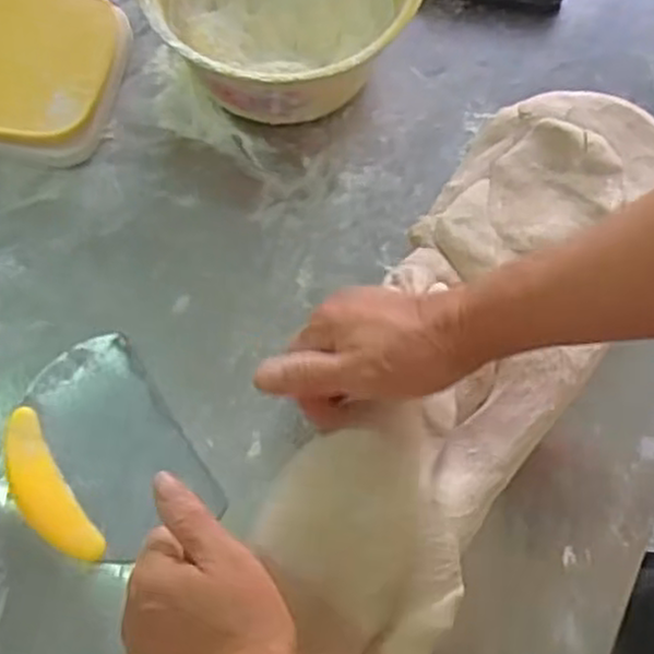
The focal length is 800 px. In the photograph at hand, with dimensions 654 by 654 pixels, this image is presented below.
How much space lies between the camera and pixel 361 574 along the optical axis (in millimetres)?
458

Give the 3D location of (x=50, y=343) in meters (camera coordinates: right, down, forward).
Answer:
(-0.197, 0.012, 0.562)

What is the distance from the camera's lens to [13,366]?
0.558m

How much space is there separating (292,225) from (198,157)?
3.90 inches

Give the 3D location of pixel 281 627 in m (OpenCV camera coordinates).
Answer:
(-0.022, 0.143, 0.378)

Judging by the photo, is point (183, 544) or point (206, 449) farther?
point (206, 449)

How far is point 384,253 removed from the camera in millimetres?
586

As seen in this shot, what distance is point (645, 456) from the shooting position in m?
0.539

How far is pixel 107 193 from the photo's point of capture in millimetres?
602

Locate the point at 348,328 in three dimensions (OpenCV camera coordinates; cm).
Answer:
(1.2, 0.1, 43.3)

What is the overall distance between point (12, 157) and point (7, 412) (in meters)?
0.207

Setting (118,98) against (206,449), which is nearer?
(206,449)

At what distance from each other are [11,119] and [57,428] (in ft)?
0.802

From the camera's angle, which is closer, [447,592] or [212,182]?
[447,592]

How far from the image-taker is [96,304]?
569mm

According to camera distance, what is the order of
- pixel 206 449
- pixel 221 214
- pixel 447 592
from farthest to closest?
pixel 221 214
pixel 206 449
pixel 447 592

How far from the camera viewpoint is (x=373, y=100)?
2.081 ft

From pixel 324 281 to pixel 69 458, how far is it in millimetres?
214

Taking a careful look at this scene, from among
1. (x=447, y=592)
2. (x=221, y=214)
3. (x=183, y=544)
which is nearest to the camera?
(x=183, y=544)

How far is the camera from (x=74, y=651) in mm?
500

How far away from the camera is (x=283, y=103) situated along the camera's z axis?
586 mm

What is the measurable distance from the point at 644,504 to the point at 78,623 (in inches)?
14.75

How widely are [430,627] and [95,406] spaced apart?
26.2cm
